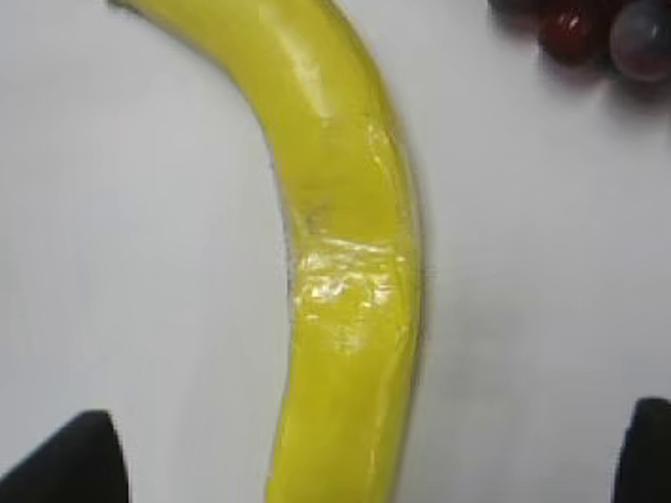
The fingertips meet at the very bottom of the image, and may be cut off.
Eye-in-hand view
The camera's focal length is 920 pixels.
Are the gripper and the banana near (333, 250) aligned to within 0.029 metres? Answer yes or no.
yes
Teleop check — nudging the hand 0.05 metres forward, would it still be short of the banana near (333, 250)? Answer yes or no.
yes
